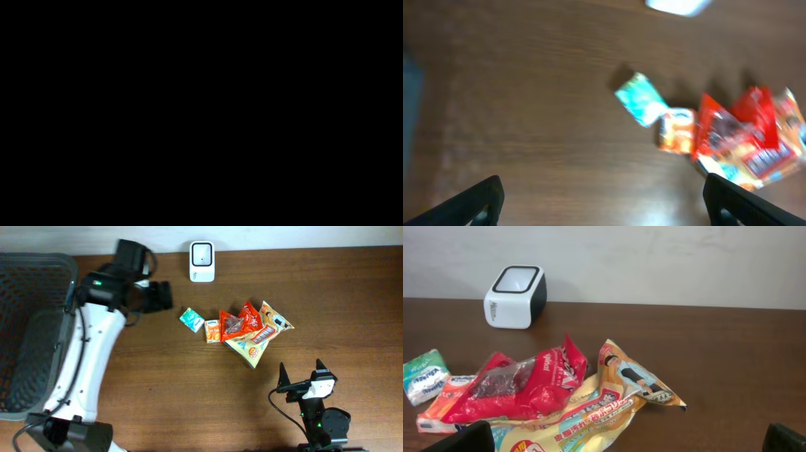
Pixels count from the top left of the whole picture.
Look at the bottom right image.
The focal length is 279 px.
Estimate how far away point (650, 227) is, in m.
0.54
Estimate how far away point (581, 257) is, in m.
0.59
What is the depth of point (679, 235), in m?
0.55
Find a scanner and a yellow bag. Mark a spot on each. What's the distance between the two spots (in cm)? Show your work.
Scanner: at (515, 297), depth ~ 49.7 cm
Yellow bag: at (578, 430), depth ~ 25.2 cm
Difference in the image plane ~ 21.9 cm
Depth difference = 49.7 - 25.2 = 24.5 cm
Straight-line distance = sqrt(difference in the image plane**2 + depth difference**2) = sqrt(21.9**2 + 24.5**2) = 32.9 cm
